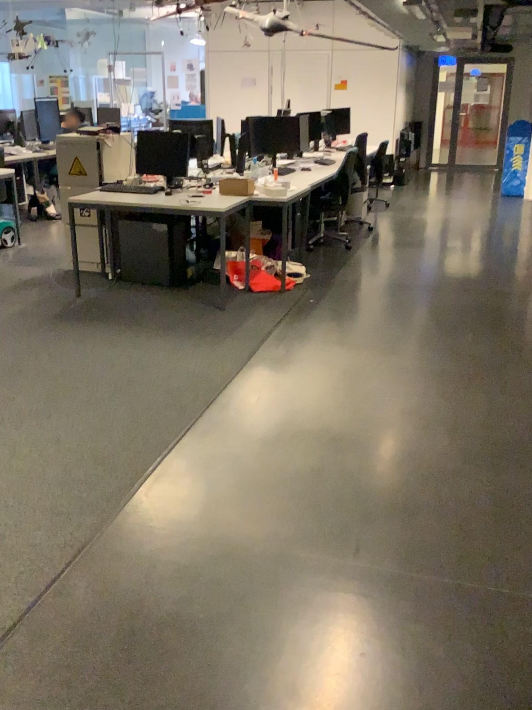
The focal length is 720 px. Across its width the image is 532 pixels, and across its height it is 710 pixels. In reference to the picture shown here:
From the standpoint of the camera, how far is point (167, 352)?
4243 millimetres

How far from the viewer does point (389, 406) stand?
3.57 m

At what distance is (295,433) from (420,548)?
95 centimetres

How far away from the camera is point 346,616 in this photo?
2152 mm

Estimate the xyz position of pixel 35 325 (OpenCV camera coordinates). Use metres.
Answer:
(-1.51, -0.19, 4.68)

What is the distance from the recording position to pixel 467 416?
3454mm

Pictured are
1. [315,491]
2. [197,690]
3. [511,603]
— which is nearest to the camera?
[197,690]

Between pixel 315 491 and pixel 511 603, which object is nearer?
pixel 511 603

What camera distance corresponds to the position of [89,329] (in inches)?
183

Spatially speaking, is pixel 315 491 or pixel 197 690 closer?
pixel 197 690

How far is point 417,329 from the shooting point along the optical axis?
4.70 meters

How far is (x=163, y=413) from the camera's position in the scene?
11.3 ft

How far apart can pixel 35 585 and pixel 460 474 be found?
168 centimetres

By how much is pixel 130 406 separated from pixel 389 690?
200cm

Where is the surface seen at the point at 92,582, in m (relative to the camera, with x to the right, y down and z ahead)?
(-0.55, 0.72, 2.28)

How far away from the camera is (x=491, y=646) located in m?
2.04

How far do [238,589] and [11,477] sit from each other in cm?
113

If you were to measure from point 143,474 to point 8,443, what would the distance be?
675 mm

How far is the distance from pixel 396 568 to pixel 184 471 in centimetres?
98

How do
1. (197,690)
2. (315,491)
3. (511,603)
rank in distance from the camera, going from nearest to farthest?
(197,690), (511,603), (315,491)

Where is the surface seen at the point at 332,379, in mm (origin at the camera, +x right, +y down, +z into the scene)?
(361, 134, 3900)

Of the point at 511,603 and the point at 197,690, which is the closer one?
the point at 197,690

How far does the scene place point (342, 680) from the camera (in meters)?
1.92
